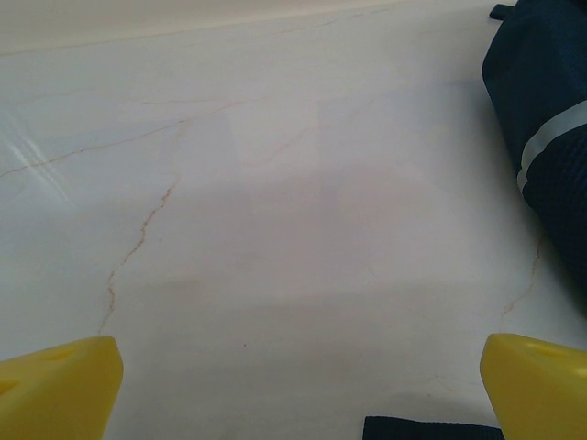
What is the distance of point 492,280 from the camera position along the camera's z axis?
16.9cm

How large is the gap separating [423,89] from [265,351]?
22.0 centimetres

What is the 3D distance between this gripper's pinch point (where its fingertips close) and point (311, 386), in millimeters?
63

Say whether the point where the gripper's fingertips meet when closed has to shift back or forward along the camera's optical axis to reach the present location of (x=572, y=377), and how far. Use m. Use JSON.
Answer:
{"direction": "back", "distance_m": 0.026}

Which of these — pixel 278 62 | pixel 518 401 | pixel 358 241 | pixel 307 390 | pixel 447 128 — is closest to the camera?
pixel 518 401

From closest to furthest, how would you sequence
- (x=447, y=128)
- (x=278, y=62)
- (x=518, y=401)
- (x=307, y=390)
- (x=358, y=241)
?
(x=518, y=401) < (x=307, y=390) < (x=358, y=241) < (x=447, y=128) < (x=278, y=62)

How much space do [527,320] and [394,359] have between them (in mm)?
62

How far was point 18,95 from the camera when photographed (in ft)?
1.035

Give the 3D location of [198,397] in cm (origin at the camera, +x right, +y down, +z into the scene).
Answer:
(-3.9, 7.3, 14.8)

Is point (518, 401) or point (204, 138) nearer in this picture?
point (518, 401)

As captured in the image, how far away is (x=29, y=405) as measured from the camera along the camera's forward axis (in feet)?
0.215

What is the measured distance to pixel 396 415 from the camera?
0.137 meters

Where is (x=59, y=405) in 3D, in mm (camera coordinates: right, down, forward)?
(-48, 38, 73)

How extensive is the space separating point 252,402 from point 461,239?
0.417ft

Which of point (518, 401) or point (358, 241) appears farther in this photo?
point (358, 241)

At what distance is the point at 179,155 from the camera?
0.800 ft

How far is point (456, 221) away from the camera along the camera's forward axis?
7.55 inches

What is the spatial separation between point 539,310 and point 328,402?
4.01 inches

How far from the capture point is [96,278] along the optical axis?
0.188 meters

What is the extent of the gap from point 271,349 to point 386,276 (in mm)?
64

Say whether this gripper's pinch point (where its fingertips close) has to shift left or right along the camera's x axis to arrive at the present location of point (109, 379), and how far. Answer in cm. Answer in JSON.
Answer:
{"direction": "left", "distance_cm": 4.8}

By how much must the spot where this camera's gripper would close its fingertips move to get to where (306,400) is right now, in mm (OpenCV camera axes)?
(4, 37, 50)

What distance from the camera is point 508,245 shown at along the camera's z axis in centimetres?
18.0

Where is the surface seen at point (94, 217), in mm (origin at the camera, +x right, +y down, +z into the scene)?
(-119, -1, 215)

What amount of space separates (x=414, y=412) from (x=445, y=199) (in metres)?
0.114

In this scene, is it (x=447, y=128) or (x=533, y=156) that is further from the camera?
(x=447, y=128)

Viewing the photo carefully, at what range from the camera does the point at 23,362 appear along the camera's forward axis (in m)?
0.077
